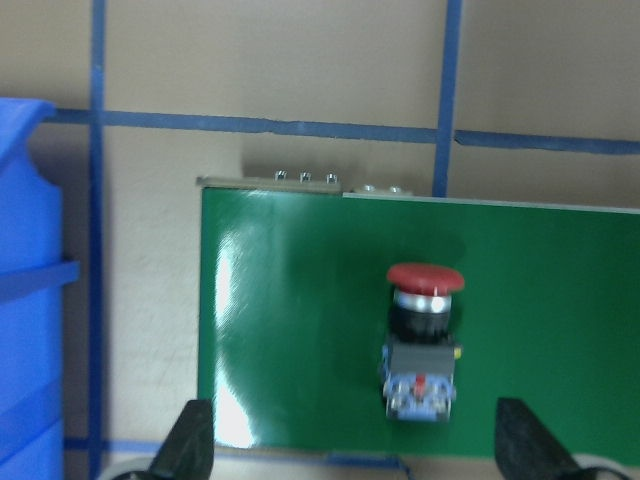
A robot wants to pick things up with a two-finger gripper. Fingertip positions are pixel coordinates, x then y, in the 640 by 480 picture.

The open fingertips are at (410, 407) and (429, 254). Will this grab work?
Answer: No

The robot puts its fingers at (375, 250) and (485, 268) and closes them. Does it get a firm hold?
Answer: No

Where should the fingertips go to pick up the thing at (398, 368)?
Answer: [[364, 341], [474, 353]]

